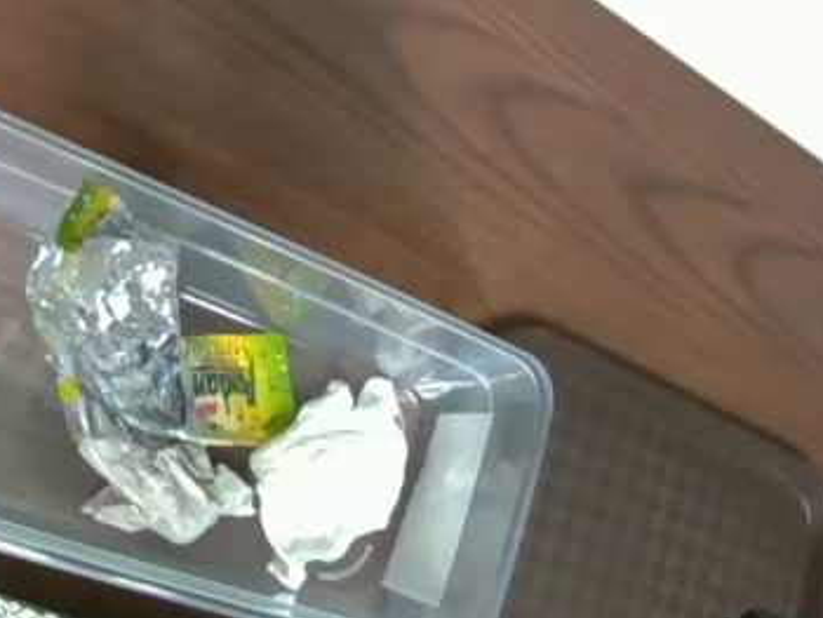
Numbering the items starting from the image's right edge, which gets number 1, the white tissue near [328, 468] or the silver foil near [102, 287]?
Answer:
The white tissue.
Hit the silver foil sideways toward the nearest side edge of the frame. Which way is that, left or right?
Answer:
Left.
